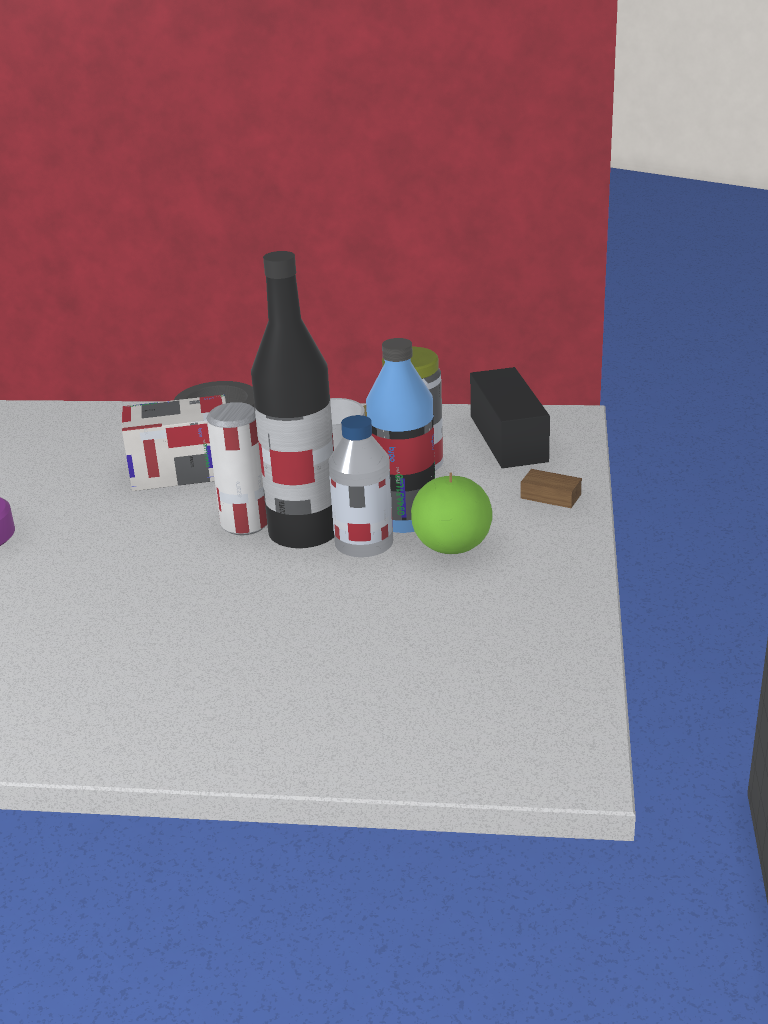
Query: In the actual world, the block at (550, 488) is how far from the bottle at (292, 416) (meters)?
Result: 0.30
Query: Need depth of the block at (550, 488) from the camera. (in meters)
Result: 1.36
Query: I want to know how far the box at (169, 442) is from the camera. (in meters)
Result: 1.41
